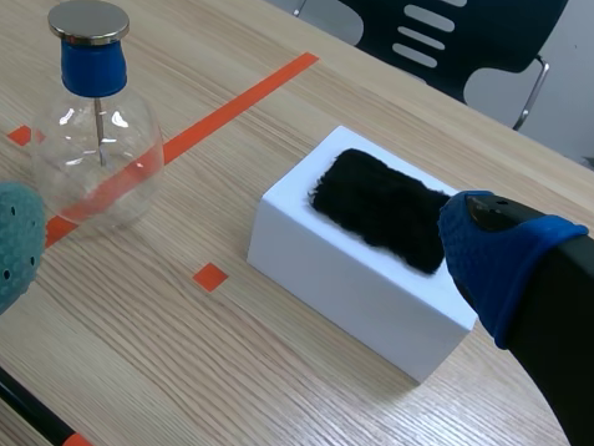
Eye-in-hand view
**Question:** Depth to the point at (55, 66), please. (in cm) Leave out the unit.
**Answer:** 48.6

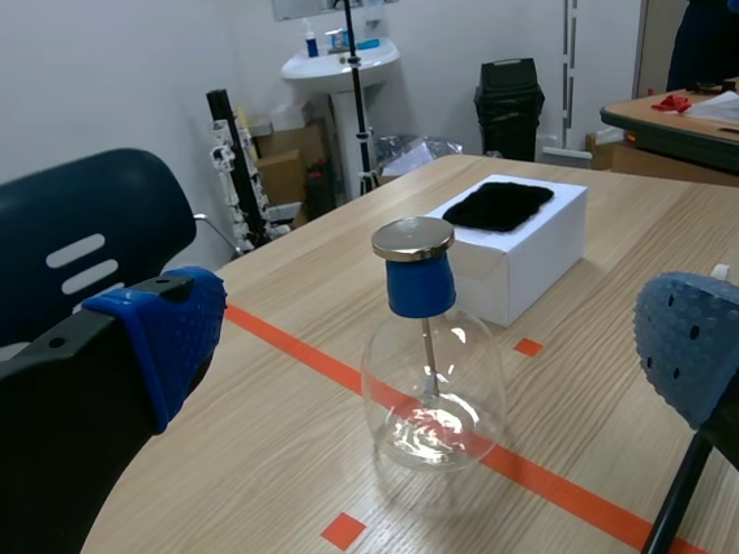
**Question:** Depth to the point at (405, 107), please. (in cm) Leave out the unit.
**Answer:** 275.9

